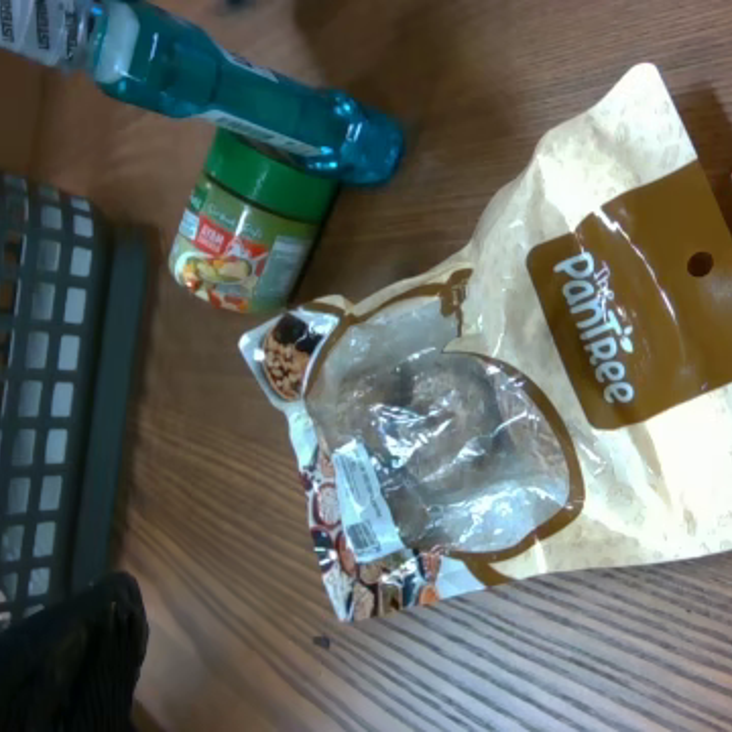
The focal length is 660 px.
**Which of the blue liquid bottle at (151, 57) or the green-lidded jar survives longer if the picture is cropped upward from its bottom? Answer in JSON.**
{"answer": "the blue liquid bottle"}

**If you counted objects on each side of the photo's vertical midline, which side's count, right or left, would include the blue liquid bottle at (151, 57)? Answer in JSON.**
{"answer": "left"}

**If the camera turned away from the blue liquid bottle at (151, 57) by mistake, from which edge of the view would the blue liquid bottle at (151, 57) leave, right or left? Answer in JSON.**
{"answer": "left"}

